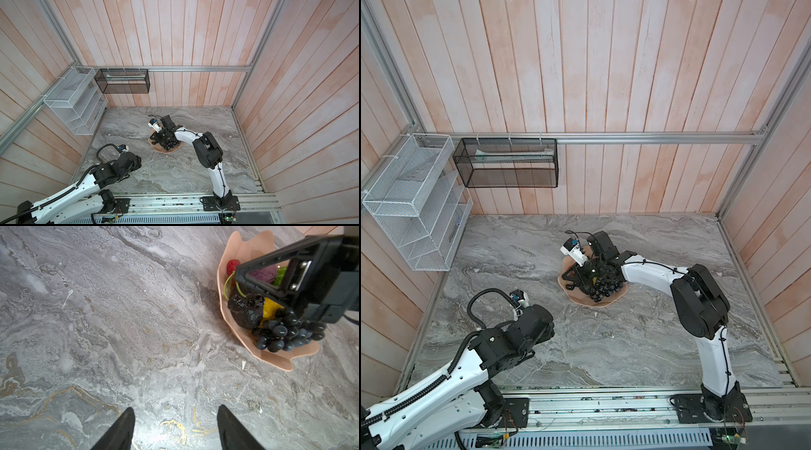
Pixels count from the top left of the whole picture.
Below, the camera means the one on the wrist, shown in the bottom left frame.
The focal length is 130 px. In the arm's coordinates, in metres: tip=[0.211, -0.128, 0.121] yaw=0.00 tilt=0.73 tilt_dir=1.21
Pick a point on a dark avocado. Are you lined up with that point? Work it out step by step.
Dark avocado: pixel (247, 319)
Where the gripper would land if lowered straight down: (152, 391)
Gap right in the picture ≈ 0.164 m
Gap up in the picture ≈ 0.115 m
Picture right, in the arm's axes = (cos(yaw), sin(yaw)) = (cos(0.00), sin(0.00)) = (1.000, 0.000)
Picture up, in the arm's axes = (-sin(yaw), cos(yaw)) = (0.000, 1.000)
Move = gap right × picture right + gap up × picture up = 0.164 × (1.000, 0.000) + 0.115 × (0.000, 1.000) = (0.164, 0.115) m
Target = tip + move = (0.211, -0.128) + (0.164, 0.115) = (0.375, -0.013) m
Length of the move = √(0.164² + 0.115²) = 0.200 m
Lined up (within 0.02 m)? 0.200 ≥ 0.02, so no
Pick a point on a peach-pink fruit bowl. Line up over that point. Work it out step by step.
Peach-pink fruit bowl: pixel (272, 358)
Where the gripper would land if lowered straight down: (152, 391)
Gap right in the picture ≈ 0.201 m
Gap up in the picture ≈ 0.049 m
Picture right, in the arm's axes = (cos(yaw), sin(yaw)) = (cos(0.00), sin(0.00)) = (1.000, 0.000)
Picture up, in the arm's axes = (-sin(yaw), cos(yaw)) = (0.000, 1.000)
Move = gap right × picture right + gap up × picture up = 0.201 × (1.000, 0.000) + 0.049 × (0.000, 1.000) = (0.201, 0.049) m
Target = tip + move = (0.211, -0.128) + (0.201, 0.049) = (0.412, -0.079) m
Length of the move = √(0.201² + 0.049²) = 0.207 m
Already lined up (within 0.02 m)? 0.207 ≥ 0.02, so no
